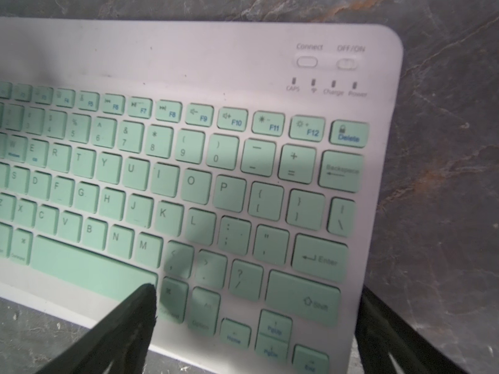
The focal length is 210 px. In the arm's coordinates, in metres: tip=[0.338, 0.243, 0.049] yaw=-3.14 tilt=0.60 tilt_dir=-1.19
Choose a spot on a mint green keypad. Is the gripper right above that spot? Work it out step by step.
Mint green keypad: pixel (223, 146)
Spot straight below the gripper: (254, 299)
Error right in the image ≈ -0.015 m
Error up in the image ≈ 0.067 m
Image right, in the arm's axes = (cos(yaw), sin(yaw)) = (cos(-3.14), sin(-3.14)) = (-1.000, -0.002)
Image up, in the arm's axes = (-sin(yaw), cos(yaw)) = (0.002, -1.000)
Move = error right × image right + error up × image up = -0.015 × (-1.000, -0.002) + 0.067 × (0.002, -1.000) = (0.015, -0.067) m
New position = tip + move = (0.338, 0.243) + (0.015, -0.067) = (0.353, 0.176) m
Distance to move = √(0.015² + (-0.067)²) = 0.069 m
Lined up (within 0.02 m)? 0.069 ≥ 0.02, so no
